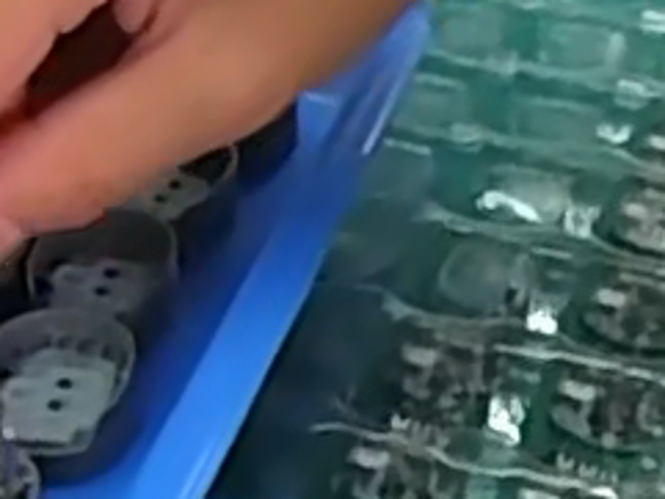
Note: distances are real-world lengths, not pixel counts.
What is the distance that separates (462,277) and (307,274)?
0.266ft

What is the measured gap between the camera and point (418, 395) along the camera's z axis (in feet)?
1.04

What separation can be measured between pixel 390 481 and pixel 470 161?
9.5 cm

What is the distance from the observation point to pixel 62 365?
0.899 feet

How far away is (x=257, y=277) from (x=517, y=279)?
8.6cm

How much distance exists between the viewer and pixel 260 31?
24.6 centimetres

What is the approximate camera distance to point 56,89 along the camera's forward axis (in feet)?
0.84

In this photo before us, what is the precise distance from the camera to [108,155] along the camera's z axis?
252 mm

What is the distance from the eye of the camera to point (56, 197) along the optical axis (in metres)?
0.25

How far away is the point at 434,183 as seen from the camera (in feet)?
1.20

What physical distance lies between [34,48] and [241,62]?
31 mm

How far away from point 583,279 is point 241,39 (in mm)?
123

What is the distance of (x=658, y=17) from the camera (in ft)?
1.32

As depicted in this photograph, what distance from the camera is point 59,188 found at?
25.4 cm

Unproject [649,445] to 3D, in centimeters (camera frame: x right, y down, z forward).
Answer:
(5.9, 3.6, 30.7)

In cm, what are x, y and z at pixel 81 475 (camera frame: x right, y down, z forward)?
(-3.9, 3.5, 25.8)

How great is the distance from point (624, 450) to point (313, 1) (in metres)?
0.11

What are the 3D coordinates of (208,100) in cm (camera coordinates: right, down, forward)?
(-1.9, -2.3, 25.0)
